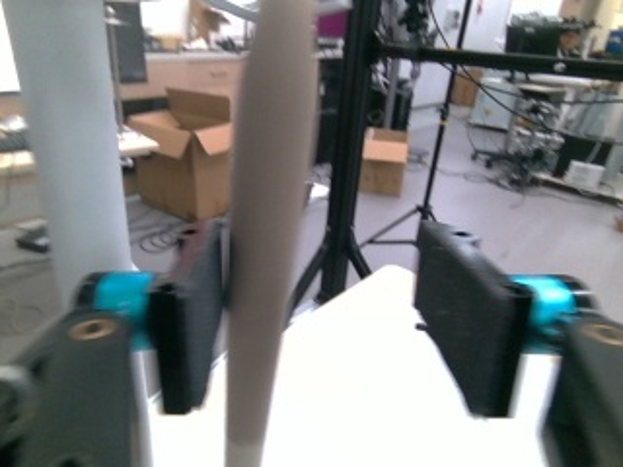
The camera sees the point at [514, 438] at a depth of 48.9 centimetres.
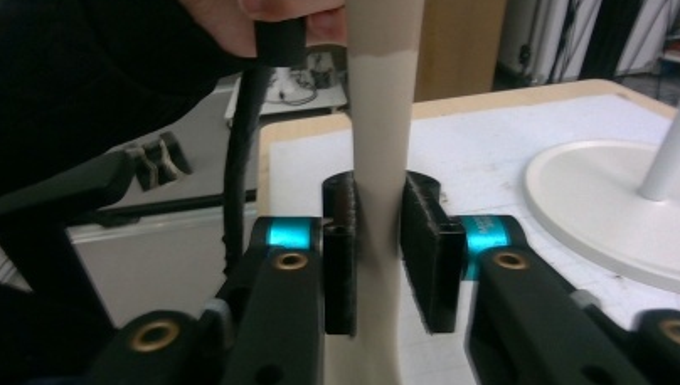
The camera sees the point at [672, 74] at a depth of 219.8 centimetres.
